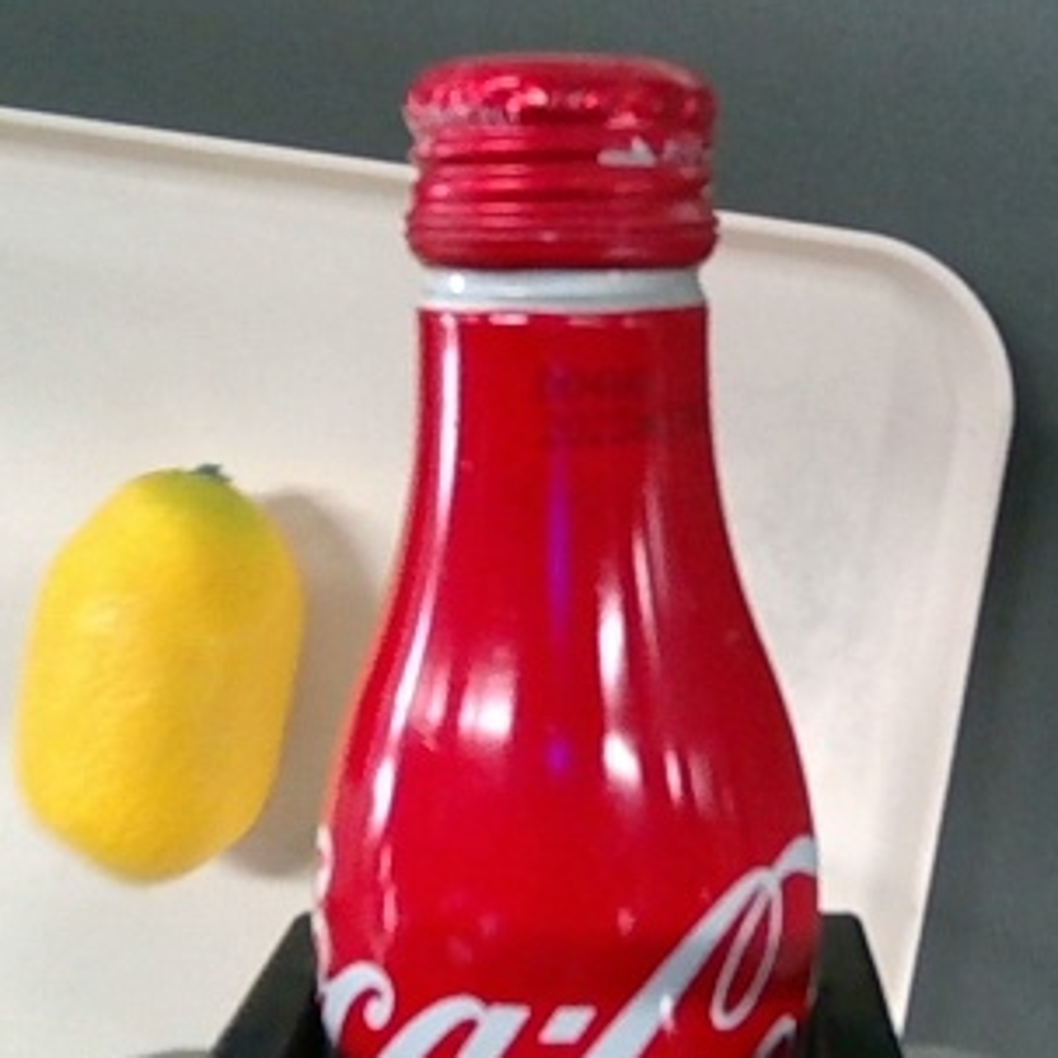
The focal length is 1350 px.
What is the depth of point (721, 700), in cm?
11.6
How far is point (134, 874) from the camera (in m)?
0.250
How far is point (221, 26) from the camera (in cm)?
30.3
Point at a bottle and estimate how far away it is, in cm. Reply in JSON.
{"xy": [570, 832], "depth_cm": 11.1}
